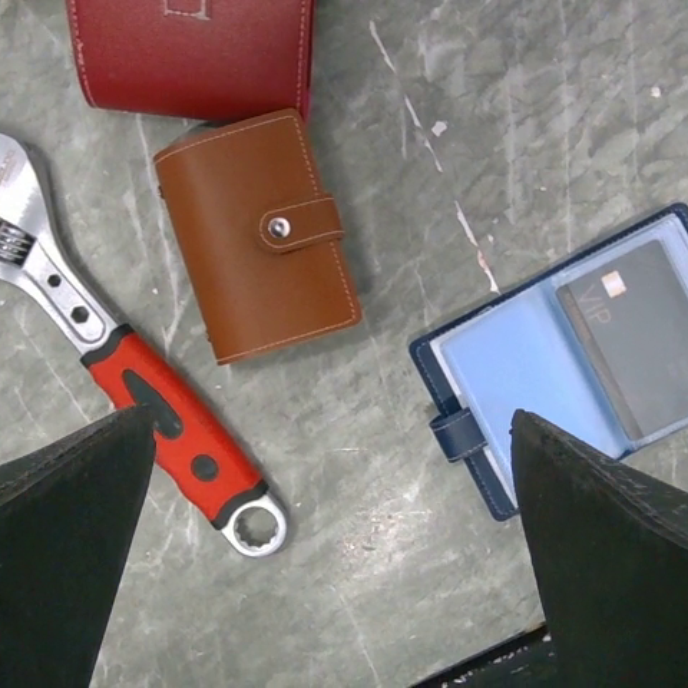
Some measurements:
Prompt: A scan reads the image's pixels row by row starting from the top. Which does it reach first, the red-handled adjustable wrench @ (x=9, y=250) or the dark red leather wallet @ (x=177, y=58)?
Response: the dark red leather wallet

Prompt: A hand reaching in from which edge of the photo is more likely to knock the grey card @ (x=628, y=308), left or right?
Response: right

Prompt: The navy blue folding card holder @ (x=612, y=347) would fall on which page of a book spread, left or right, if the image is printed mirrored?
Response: left

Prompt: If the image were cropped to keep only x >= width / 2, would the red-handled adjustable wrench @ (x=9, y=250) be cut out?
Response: yes

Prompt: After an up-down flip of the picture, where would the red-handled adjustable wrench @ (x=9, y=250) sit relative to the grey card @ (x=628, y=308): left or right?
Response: left

